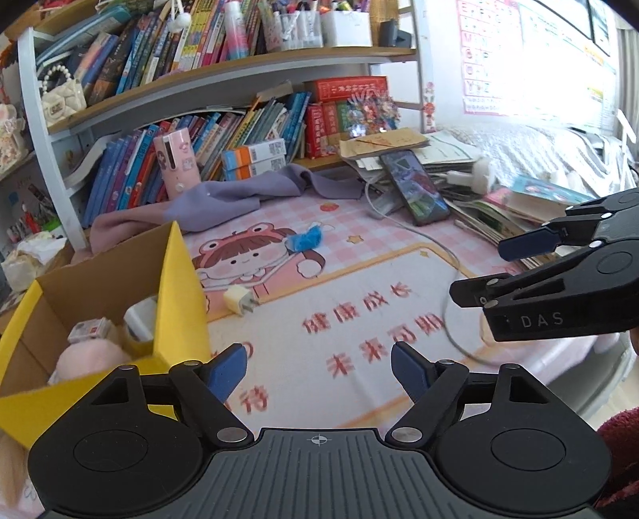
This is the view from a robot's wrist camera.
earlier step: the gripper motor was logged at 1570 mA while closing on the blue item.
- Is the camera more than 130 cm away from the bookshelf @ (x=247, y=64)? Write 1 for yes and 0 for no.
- 0
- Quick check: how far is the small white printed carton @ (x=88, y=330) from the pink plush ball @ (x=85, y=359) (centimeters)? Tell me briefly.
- Around 6 cm.
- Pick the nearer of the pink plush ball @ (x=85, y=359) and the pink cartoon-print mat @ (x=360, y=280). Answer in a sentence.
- The pink plush ball is closest.
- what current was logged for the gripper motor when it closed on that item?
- 1570 mA
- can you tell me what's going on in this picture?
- black gripper jaws reach over a cluttered desk with a pink cartoon mat, a yellow box of small items, a phone and shelves full of books.
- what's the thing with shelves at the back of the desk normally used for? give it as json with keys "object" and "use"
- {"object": "bookshelf", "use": "storing and displaying books"}
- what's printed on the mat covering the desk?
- it has a cartoon girl's face, red chinese characters and a pink checked pattern.
